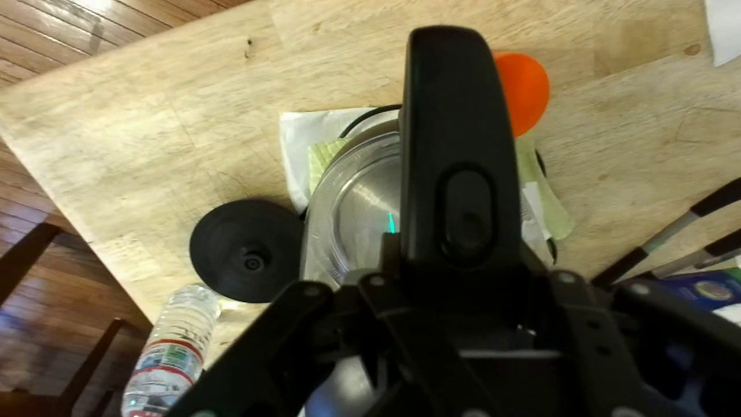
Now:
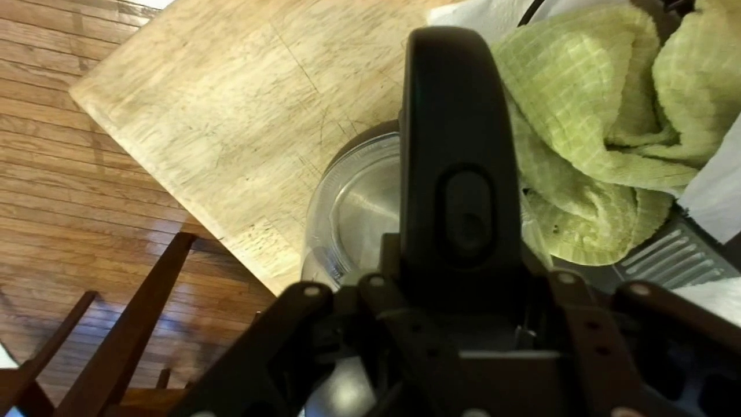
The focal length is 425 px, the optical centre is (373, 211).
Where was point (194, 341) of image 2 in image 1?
[34, 342]
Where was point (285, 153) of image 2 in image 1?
[159, 184]
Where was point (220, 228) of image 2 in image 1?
[91, 233]
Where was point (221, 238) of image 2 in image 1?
[90, 242]
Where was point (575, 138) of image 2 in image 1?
hidden
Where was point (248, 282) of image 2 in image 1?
[110, 285]
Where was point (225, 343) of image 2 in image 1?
[71, 348]
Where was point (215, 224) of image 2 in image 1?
[86, 229]
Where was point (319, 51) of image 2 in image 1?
[199, 119]
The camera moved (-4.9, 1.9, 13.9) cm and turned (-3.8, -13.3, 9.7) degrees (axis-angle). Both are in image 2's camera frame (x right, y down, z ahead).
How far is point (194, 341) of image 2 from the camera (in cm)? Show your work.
Match in image 1: (34, 342)
Lens distortion: small
Without the rotation = (34, 342) rotated by (3.8, 13.3, -9.7) degrees = (196, 336)
Disparity in y = 336 - 341 = -5 px, too small to triangulate
Depth by eye ~ 185.5 cm
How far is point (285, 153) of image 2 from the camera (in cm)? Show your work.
Match in image 1: (159, 184)
Lens distortion: small
Without the rotation = (159, 184) rotated by (3.8, 13.3, -9.7) degrees = (267, 185)
Disparity in y = 185 - 153 = 32 px
Pixels from centre = 185 - 211 = -26 px
Depth = (focal length * move down - pixels from centre * move ahead) / disparity = (425 * 1.9 - (-26) * 13.9) / 32 = (807.5 - (-361.4)) / 32 = 1168.9 / 32 = 36.5 cm
